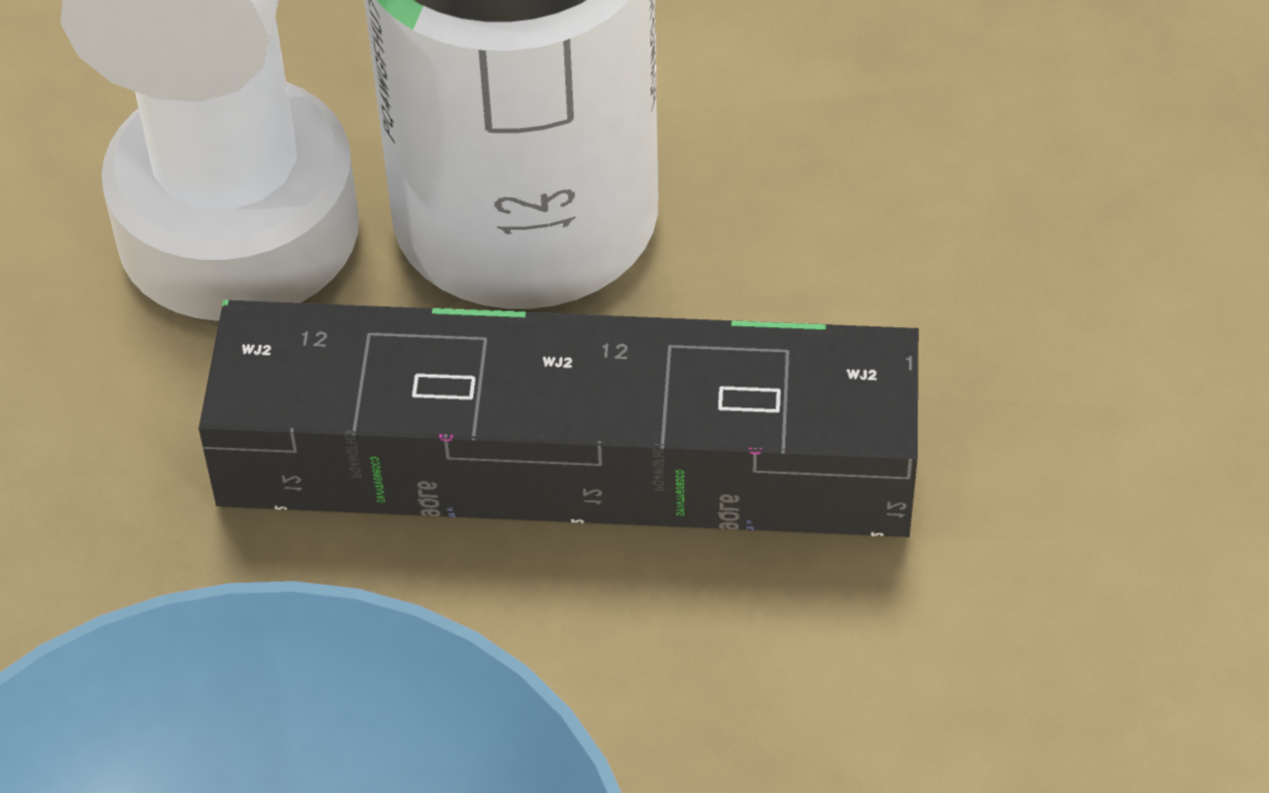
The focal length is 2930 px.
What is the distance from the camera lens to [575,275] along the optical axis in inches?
32.48

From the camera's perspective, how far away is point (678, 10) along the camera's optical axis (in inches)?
35.86

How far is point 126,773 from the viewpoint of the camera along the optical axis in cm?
72.4

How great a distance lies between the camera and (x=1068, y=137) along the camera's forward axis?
87.6 cm

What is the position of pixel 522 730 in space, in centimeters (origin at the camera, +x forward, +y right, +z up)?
(70.4, -2.7, -8.0)

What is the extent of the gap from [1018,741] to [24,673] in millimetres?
250

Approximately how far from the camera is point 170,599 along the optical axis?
28.00 inches

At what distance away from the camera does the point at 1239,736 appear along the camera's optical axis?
29.55 inches

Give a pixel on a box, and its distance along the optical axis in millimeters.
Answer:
(563, 417), 769 millimeters

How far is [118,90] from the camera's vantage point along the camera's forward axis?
0.894 meters

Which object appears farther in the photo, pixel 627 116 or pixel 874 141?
pixel 874 141

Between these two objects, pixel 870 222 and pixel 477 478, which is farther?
pixel 870 222

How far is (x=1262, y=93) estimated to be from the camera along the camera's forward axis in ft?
2.905

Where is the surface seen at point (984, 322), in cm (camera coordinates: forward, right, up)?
(83.4, 10.0, 2.1)

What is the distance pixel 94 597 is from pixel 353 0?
229 millimetres

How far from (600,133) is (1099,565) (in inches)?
6.95

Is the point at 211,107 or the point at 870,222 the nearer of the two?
the point at 211,107

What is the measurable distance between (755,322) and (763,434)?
0.037m
